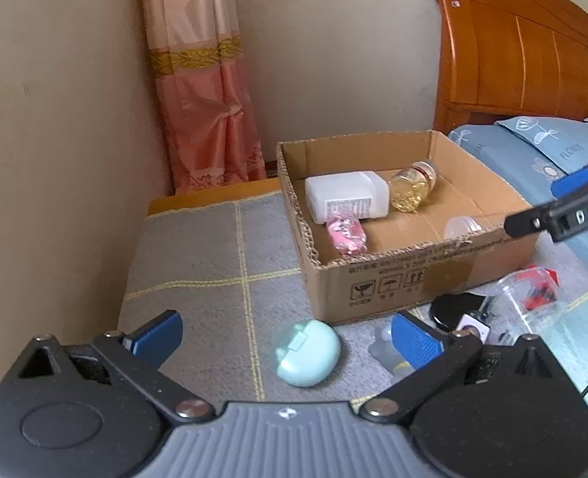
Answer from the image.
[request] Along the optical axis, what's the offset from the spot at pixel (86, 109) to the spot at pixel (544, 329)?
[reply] -11.1 centimetres
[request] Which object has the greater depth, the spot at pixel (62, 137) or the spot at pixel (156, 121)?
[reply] The spot at pixel (156, 121)
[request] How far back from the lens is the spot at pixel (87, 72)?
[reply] 34.9 centimetres
